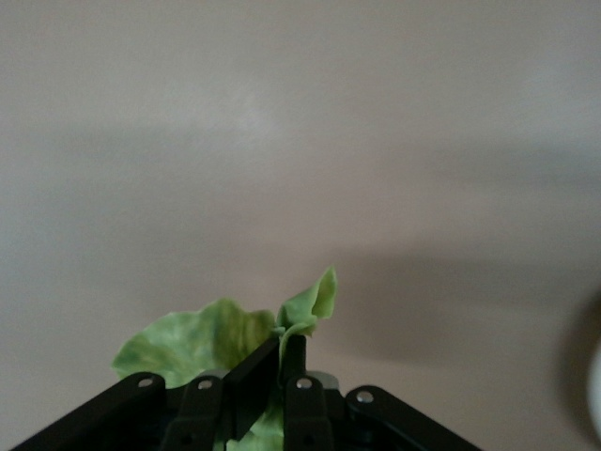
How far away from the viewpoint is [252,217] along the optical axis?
31.0 centimetres

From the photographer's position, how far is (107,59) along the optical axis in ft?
0.992

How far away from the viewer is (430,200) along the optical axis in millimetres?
280

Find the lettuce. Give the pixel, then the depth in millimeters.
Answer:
[202, 344], 145 millimeters

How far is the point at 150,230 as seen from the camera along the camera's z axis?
1.090ft

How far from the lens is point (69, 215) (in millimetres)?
345

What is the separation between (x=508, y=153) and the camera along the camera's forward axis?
0.861 feet

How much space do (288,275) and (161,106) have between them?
0.179m

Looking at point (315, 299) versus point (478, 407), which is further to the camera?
point (478, 407)

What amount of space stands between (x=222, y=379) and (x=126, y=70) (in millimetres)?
284

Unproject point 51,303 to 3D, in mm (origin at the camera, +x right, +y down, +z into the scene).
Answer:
(-262, 76, 374)

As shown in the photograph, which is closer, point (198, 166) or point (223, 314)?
point (223, 314)

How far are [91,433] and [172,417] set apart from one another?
0.020 meters

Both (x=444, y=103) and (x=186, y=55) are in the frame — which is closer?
(x=444, y=103)

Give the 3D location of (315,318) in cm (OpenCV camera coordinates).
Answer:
(0.5, 3.6, 14.7)

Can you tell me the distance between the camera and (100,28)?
0.976 feet

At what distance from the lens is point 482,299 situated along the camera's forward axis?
0.951ft

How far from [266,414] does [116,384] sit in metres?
0.053
